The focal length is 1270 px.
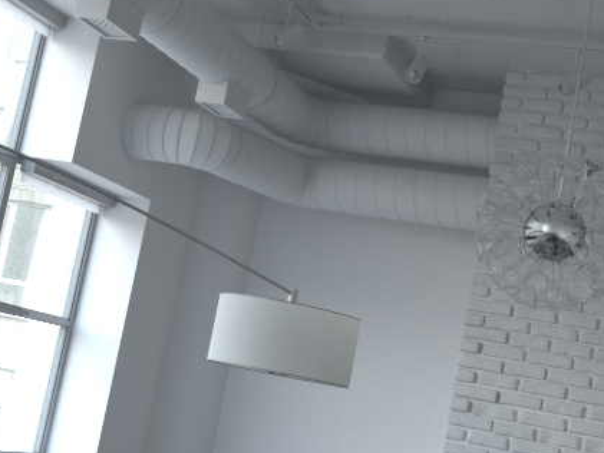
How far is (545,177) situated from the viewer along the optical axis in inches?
171

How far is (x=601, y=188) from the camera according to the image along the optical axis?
433 centimetres

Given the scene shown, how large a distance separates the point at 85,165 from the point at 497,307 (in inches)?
90.9

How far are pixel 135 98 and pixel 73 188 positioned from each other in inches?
23.8

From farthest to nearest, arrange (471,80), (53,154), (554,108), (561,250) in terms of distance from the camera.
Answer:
(471,80) → (554,108) → (53,154) → (561,250)

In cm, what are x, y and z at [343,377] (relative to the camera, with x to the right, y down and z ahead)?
(12, 44, 370)

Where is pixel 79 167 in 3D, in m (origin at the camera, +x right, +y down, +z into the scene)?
(-1.16, -0.31, 6.57)

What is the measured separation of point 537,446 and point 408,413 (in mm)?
1043

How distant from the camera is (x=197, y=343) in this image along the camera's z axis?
778cm

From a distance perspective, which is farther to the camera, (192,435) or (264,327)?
(192,435)

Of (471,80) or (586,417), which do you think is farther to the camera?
(471,80)

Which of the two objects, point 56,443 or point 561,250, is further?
point 56,443

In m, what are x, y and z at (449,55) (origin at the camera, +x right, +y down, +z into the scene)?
(0.82, -0.95, 7.07)

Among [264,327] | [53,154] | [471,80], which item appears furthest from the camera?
[471,80]

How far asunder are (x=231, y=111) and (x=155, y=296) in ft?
4.89

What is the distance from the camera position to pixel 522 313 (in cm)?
680

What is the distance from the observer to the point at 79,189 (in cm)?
701

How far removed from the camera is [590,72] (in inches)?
272

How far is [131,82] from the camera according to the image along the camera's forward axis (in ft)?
22.7

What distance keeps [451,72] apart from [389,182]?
0.75 m

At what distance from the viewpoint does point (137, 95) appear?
7008 millimetres

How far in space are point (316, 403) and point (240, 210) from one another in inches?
50.4

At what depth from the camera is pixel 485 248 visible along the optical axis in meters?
4.47
